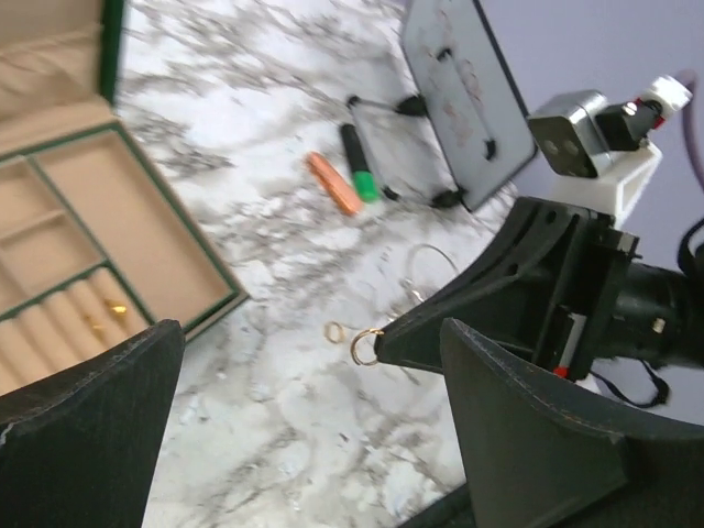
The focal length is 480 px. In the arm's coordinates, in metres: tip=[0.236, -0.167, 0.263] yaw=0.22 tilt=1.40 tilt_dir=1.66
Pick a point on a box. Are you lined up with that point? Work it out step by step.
Box: pixel (39, 250)
Where the gripper would land if lowered vertically: (111, 434)
Error right in the image: about -0.077 m
Error up in the image: about 0.101 m
Image right, in the arm's axes = (cos(yaw), sin(yaw)) = (cos(0.22), sin(0.22)) = (0.976, 0.218)
Image up, in the arm's axes = (-sin(yaw), cos(yaw)) = (-0.218, 0.976)
Move = error right * image right + error up * image up = -0.077 * (0.976, 0.218) + 0.101 * (-0.218, 0.976) = (-0.097, 0.082) m
New position = tip + move = (0.236, -0.167) + (-0.097, 0.082) = (0.139, -0.085) m
Length of the move = sqrt((-0.097)^2 + 0.082^2) = 0.127 m
Lined up (within 0.02 m)? 0.127 >= 0.02, so no
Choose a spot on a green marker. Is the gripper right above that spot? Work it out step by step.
Green marker: pixel (362, 180)
Where the gripper would land if lowered vertically: (111, 434)
Error right in the image: about 0.219 m
Error up in the image: about 0.306 m
Image right, in the arm's axes = (cos(yaw), sin(yaw)) = (cos(0.22), sin(0.22)) = (0.976, 0.218)
Image up, in the arm's axes = (-sin(yaw), cos(yaw)) = (-0.218, 0.976)
Move = error right * image right + error up * image up = 0.219 * (0.976, 0.218) + 0.306 * (-0.218, 0.976) = (0.147, 0.346) m
New position = tip + move = (0.236, -0.167) + (0.147, 0.346) = (0.383, 0.179) m
Length of the move = sqrt(0.147^2 + 0.346^2) = 0.376 m
Lined up (within 0.02 m)? 0.376 >= 0.02, so no
